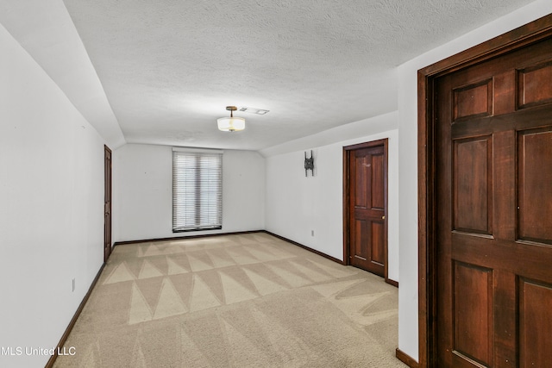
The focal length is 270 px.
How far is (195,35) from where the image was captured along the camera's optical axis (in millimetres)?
1664

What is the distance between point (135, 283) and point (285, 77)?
3383 millimetres

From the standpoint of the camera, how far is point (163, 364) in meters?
2.07

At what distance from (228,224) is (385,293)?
4.76 metres

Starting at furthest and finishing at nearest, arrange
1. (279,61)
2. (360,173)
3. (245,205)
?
(245,205) → (360,173) → (279,61)

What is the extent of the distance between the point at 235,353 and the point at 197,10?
7.92ft

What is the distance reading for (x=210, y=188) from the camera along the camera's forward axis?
7.13 meters

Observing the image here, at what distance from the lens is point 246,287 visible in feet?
11.9

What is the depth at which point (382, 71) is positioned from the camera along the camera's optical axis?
222 cm

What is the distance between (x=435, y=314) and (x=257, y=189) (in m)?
6.14

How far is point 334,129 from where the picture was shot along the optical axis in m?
4.45

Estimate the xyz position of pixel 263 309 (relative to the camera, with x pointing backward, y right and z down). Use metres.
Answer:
(-2.98, -0.14, 1.38)

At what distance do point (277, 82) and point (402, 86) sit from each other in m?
1.04

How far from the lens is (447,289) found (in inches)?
73.8

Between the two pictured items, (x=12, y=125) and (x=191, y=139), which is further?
(x=191, y=139)

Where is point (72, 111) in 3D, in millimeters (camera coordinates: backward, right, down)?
(-2744, -2045, -729)

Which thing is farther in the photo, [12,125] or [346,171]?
[346,171]

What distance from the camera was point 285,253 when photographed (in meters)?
5.39

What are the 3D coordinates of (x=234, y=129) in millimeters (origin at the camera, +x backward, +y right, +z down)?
(-3346, -513, -667)

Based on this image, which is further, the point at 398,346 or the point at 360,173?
the point at 360,173

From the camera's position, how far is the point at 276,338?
7.96ft

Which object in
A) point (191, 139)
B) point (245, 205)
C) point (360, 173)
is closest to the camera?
point (360, 173)

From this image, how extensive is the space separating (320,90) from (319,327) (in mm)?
2286
